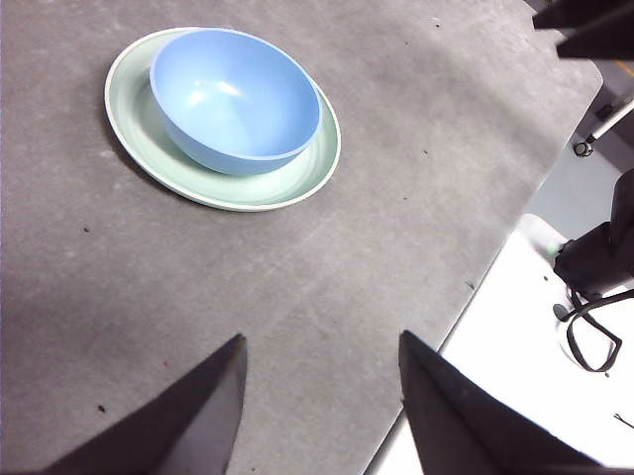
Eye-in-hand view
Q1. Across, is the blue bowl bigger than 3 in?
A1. Yes

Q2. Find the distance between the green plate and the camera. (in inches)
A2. Approximately 14.5 in.

